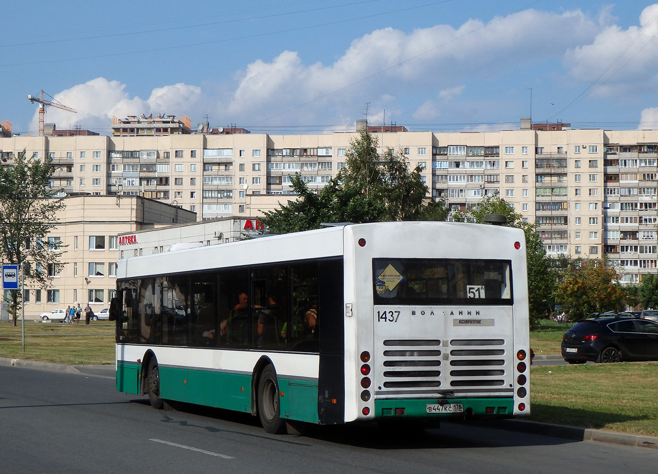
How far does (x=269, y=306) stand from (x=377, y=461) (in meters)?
3.03

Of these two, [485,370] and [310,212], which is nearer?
[485,370]

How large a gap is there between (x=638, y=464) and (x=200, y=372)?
675 centimetres

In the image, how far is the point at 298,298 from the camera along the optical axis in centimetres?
1085

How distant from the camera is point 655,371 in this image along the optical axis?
20.9 metres

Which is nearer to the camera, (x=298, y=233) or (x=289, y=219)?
(x=298, y=233)

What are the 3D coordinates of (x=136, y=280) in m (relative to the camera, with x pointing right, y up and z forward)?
(-3.64, -0.83, 16.08)

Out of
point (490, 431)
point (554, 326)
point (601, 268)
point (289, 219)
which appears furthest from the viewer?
point (554, 326)

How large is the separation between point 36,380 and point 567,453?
47.3 feet

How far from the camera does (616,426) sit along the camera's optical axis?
37.4 ft

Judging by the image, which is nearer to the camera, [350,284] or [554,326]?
[350,284]

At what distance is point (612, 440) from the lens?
10703mm

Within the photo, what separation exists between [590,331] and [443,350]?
1634 centimetres

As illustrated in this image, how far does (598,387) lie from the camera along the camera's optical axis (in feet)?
56.4

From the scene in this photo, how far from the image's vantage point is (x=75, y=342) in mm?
40281

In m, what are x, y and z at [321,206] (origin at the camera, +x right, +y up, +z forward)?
(-0.30, 1.25, 35.19)

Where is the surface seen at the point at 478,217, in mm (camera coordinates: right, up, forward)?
(11649, 1533, 66438)

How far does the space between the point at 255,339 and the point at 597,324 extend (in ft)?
53.0

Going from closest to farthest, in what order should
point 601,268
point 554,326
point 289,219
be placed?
point 289,219, point 601,268, point 554,326

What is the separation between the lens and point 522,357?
10.5 metres

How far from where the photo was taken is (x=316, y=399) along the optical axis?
1019cm

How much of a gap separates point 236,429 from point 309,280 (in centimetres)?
280

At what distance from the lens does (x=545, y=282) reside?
56844 mm
